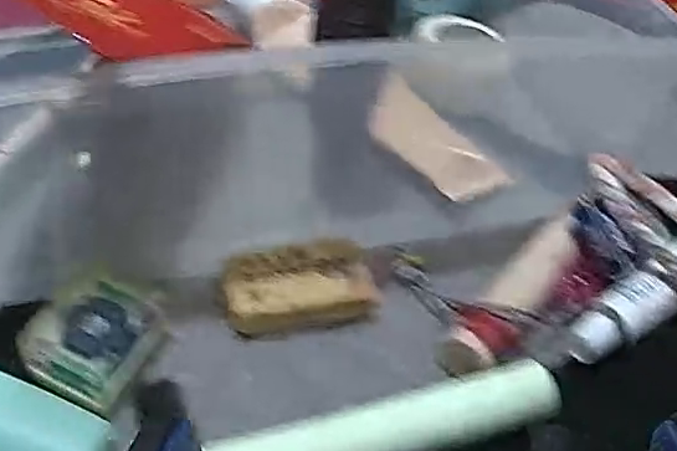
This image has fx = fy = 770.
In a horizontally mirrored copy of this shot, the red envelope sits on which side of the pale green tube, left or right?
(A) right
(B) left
(A)
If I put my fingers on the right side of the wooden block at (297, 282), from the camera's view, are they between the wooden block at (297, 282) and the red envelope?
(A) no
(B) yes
(A)
